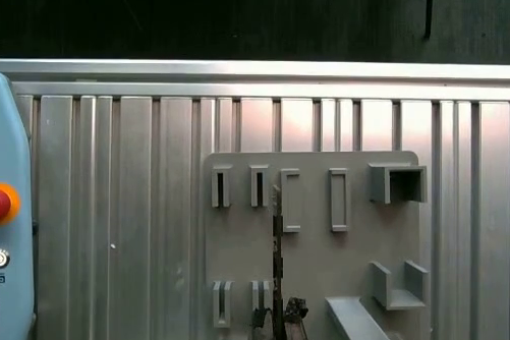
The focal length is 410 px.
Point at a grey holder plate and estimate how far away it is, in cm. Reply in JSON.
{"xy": [333, 259], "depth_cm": 38.8}
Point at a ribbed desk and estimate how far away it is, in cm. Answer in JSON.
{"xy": [130, 214], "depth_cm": 39.5}
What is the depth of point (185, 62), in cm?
39.8
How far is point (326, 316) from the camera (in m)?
0.39
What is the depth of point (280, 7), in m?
1.22
